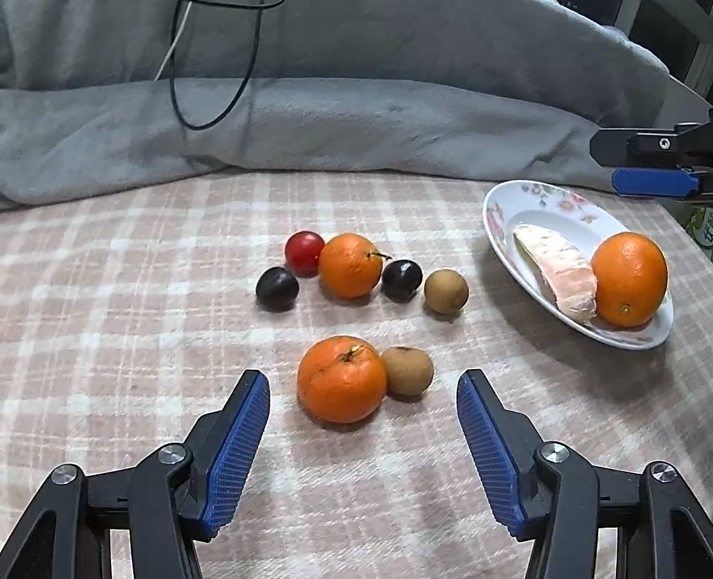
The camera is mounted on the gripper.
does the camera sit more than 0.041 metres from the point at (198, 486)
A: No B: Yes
B
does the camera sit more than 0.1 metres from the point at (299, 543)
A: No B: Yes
B
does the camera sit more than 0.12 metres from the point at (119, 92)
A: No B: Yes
B
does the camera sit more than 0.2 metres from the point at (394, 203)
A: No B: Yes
B
